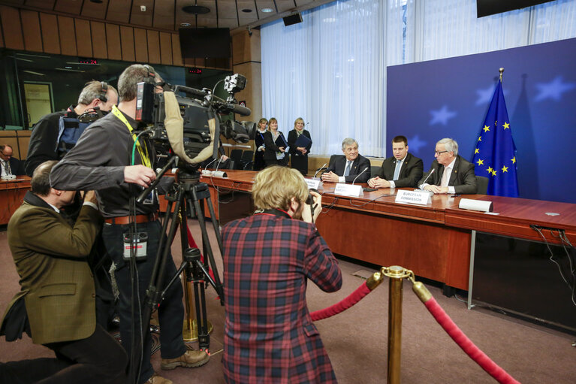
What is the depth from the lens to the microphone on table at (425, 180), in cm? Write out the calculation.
Edge pixels: (432, 168), (420, 189)
Actual size parallel to the image plane ≈ 23.3 cm
Size in pixels = √((432 − 420)² + (189 − 168)²) = 24 px
Focal length ≈ 370 px
Depth = focal length × actual size / size in pixels = 370 × 23.3 / 24 = 359.2 cm
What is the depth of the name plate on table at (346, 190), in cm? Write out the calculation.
Edge pixels: (334, 189), (362, 192)
Actual size parallel to the image plane ≈ 24.2 cm
Size in pixels = √((362 − 334)² + (192 − 189)²) = 28 px
Depth = focal length × actual size / size in pixels = 370 × 24.2 / 28 = 319.8 cm
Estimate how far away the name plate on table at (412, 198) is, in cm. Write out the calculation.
Edge pixels: (395, 195), (431, 198)
Actual size parallel to the image plane ≈ 25.9 cm
Size in pixels = √((431 − 395)² + (198 − 195)²) = 36 px
Depth = focal length × actual size / size in pixels = 370 × 25.9 / 36 = 266.2 cm
